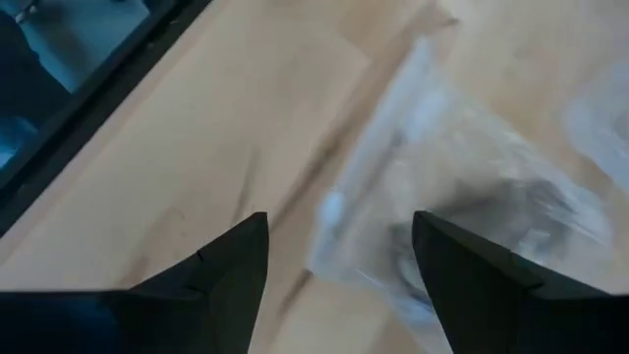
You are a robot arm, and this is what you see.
Compared to point (x=509, y=255), how much farther from the lens is point (x=308, y=75)? Roughly is fine.
approx. 5 in
Give the 3D distance separating point (x=578, y=106) and point (x=401, y=271). Roughly is fine.
approx. 8 in
How far from the camera would you say point (x=399, y=191) is? Roughly is fine.
approx. 8 in
Roughly how far is point (x=467, y=132) from point (x=132, y=128) in the actual scene? Roughly is fine.
approx. 8 in
Find the depth of point (x=132, y=128). Roughly is fine.
approx. 7 in
